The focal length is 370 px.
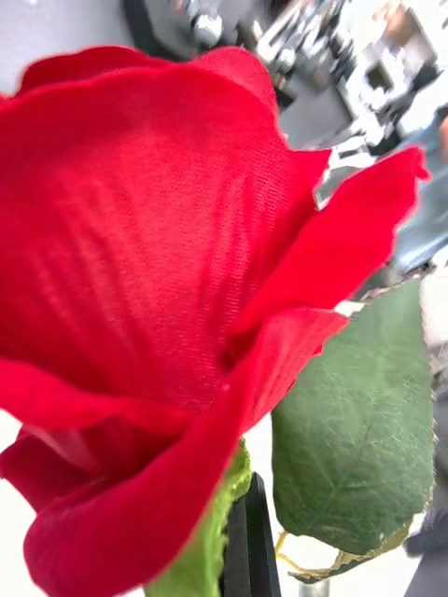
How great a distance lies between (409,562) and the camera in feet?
2.466

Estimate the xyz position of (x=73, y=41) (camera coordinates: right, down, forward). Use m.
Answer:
(-0.776, -1.347, 1.888)

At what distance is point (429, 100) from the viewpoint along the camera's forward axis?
1694 mm

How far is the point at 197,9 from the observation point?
2236mm

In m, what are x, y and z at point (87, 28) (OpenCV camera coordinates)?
(-0.747, -1.503, 2.006)

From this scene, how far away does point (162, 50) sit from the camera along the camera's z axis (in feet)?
7.159

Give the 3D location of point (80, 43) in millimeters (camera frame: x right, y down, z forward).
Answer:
(-750, -1361, 1922)

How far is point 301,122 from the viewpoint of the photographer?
3869 mm

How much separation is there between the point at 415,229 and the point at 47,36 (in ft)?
6.323

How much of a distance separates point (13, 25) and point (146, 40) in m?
0.789

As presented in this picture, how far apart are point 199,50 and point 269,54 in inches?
53.91

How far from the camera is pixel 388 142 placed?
178.2cm

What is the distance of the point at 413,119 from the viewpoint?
1.703m

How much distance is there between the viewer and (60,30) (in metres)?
1.856

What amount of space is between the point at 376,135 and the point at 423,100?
0.791 ft

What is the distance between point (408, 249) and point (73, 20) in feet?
6.818

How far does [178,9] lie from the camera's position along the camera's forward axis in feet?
8.025
